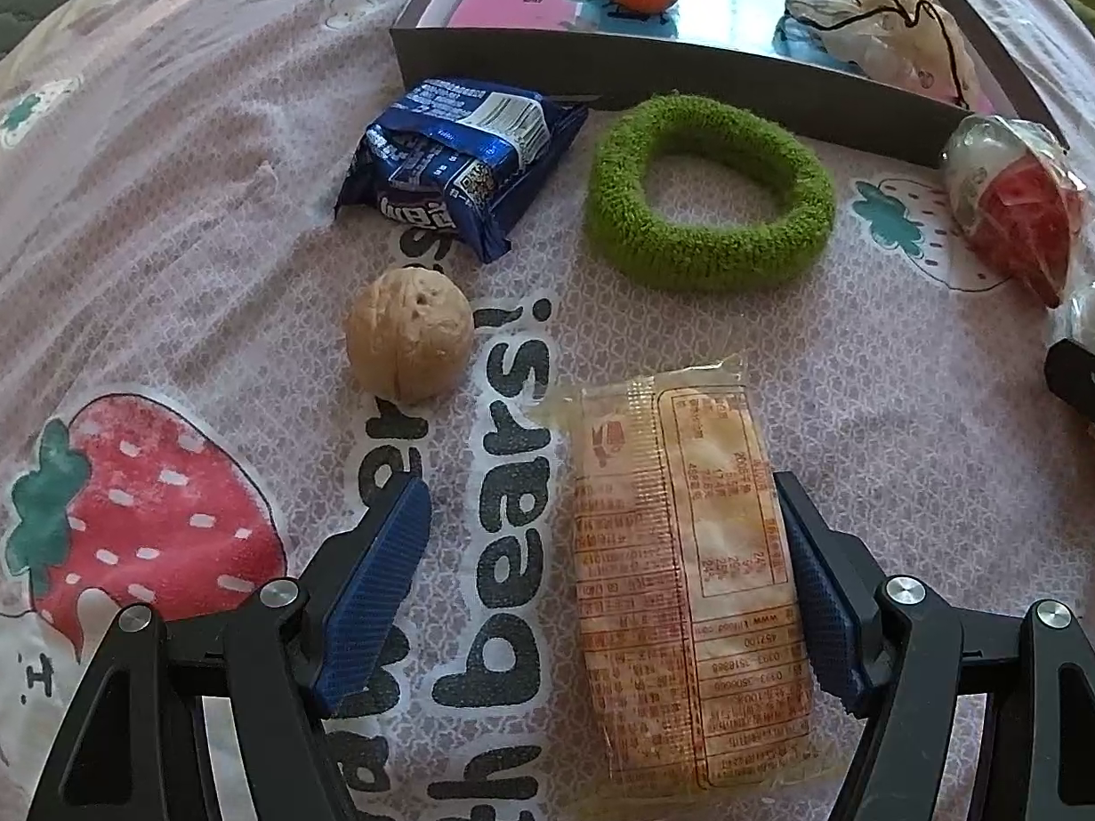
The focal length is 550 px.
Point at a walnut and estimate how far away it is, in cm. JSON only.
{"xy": [409, 336], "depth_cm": 11.9}
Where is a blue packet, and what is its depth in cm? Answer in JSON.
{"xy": [454, 163], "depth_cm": 14.5}
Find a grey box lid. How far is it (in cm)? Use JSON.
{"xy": [659, 68], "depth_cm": 17.9}
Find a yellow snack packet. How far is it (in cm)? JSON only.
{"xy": [686, 580], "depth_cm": 8.6}
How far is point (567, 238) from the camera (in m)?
0.16
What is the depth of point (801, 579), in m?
0.09
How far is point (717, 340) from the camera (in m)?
0.14
